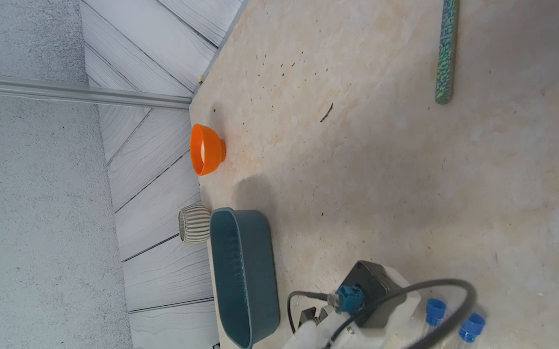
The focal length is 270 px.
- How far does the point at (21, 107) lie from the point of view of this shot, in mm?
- 688 millimetres.
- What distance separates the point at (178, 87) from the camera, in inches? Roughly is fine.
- Close to 32 inches.
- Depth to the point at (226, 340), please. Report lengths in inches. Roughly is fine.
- It's about 29 inches away.
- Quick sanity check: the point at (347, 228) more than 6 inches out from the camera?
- Yes
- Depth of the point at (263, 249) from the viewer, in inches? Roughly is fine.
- The depth is 18 inches.
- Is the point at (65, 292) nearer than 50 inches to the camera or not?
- Yes
